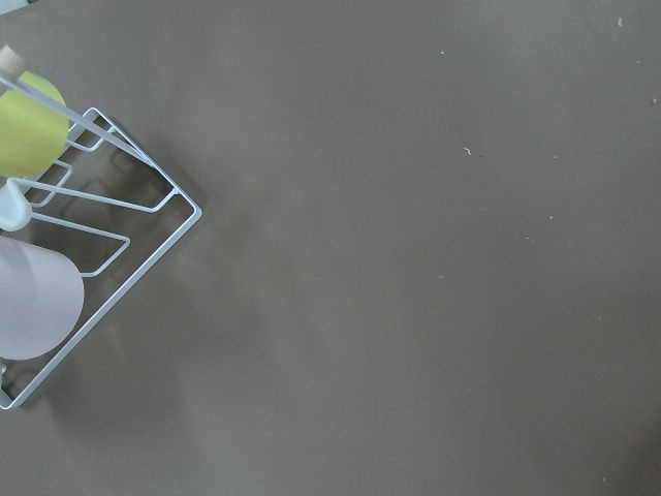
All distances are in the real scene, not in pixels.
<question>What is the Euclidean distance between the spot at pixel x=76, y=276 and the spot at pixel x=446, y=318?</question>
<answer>27.1cm or so.</answer>
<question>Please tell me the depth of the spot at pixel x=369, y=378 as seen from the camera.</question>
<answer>38.1cm, roughly.</answer>
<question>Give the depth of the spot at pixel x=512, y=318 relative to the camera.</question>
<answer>Its depth is about 37.8cm.</answer>
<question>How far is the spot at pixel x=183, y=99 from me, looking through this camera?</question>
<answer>It's 41.3cm away.</answer>
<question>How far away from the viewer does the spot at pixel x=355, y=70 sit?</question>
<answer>40.5cm or so.</answer>
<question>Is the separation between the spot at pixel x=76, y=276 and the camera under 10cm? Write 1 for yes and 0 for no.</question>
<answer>0</answer>
